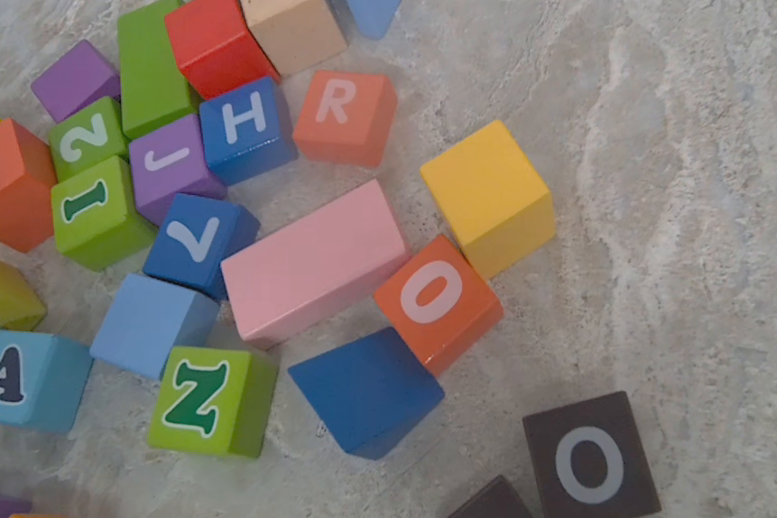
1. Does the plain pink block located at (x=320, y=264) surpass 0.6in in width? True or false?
true
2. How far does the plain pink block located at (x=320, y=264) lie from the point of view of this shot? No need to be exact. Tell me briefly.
8in from the camera.
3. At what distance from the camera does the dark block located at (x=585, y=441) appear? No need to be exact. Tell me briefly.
Roughly 7in.
